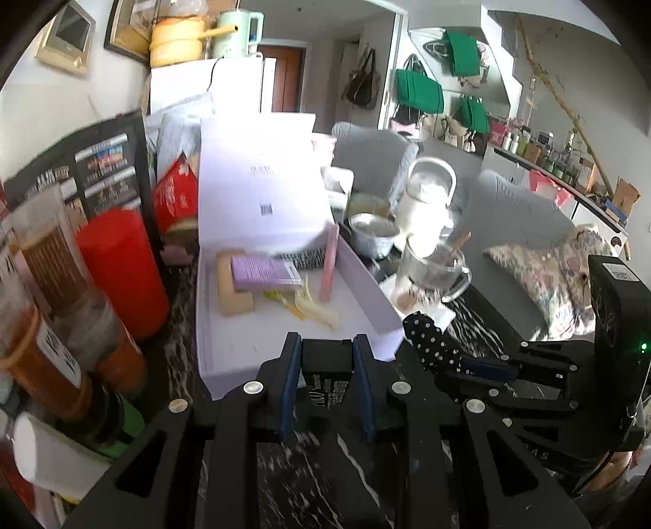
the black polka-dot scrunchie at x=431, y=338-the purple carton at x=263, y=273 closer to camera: The black polka-dot scrunchie
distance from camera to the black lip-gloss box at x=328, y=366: 110 millimeters
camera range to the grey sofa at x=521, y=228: 477 millimeters
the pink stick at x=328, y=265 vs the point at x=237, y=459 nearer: The point at x=237, y=459
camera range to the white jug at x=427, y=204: 407 millimeters
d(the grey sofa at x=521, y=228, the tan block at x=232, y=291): 653 millimeters
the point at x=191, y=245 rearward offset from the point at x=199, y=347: 163 millimeters
